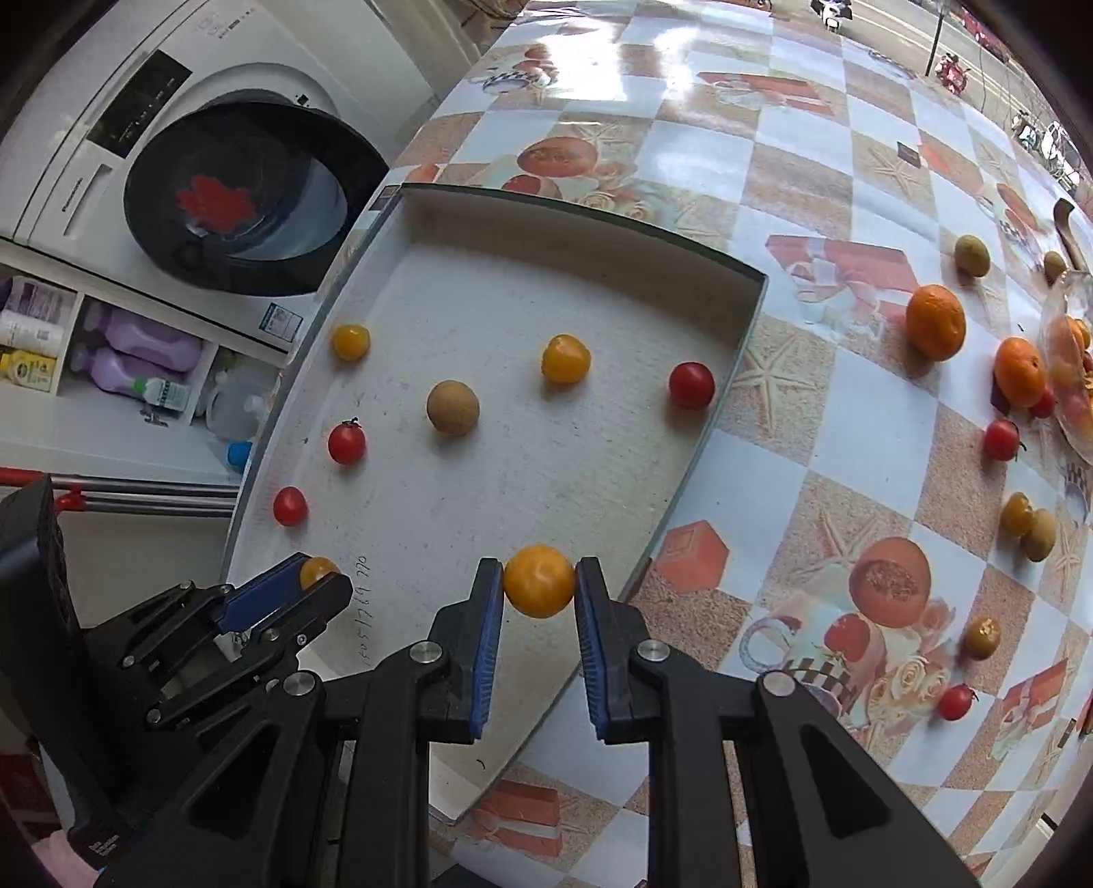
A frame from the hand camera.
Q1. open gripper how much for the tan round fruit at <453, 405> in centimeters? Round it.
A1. 2 centimeters.

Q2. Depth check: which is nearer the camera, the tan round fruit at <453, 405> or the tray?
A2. The tan round fruit.

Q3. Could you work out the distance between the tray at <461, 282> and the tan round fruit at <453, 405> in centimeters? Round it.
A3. 8 centimeters.

